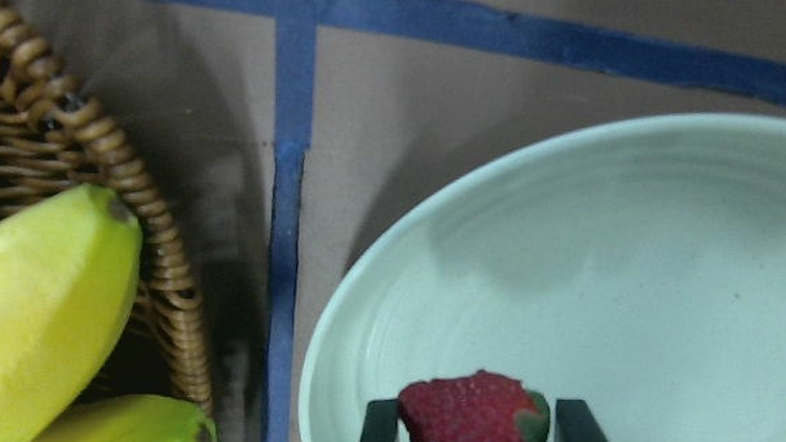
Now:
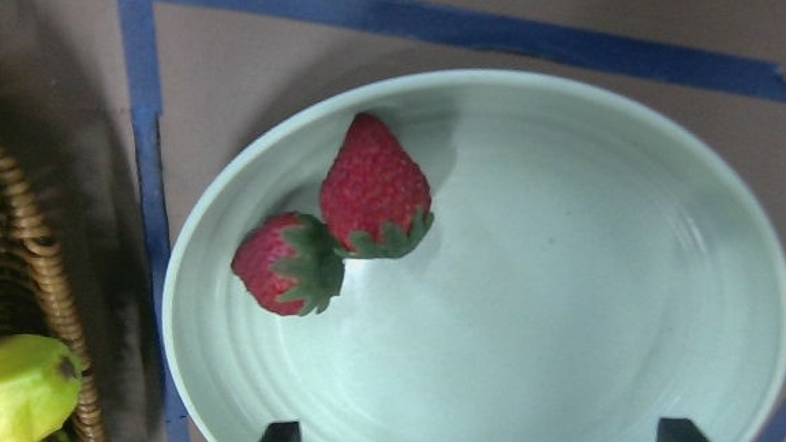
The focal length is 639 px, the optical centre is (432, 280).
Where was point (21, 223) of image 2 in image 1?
[165, 273]
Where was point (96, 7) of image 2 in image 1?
[250, 30]
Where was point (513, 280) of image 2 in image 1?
[681, 337]
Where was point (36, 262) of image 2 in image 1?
[174, 316]
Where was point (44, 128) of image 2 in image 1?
[172, 161]
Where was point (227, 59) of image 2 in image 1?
[393, 91]
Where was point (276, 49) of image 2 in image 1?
[451, 81]
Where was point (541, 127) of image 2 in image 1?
[758, 177]
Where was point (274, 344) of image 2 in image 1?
hidden
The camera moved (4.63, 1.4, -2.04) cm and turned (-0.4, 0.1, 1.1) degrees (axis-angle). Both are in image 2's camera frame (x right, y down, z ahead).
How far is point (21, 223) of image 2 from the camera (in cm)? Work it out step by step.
Match in image 1: (165, 273)
Lens distortion: small
Corrected for the turn = (165, 273) rotated by (0.4, -0.1, -1.1) degrees = (164, 274)
Shift in x = 164 - 21 = 143 px
Pixels from centre = 164 - 432 = -268 px
Depth = (focal length × move right - pixels from centre × move ahead) / shift = (639 × 4.63 - (-268) × (-2.04)) / 143 = (2958.57 - 546.72) / 143 = 2411.85 / 143 = 16.9 cm
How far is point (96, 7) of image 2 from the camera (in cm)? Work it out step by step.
Match in image 1: (250, 30)
Lens distortion: small
Corrected for the turn = (250, 30) rotated by (0.4, -0.1, -1.1) degrees = (243, 28)
Shift in x = 243 - 96 = 147 px
Pixels from centre = 243 - 432 = -189 px
Depth = (focal length × move right - pixels from centre × move ahead) / shift = (639 × 4.63 - (-189) × (-2.04)) / 147 = (2958.57 - 385.56) / 147 = 2573.01 / 147 = 17.5 cm
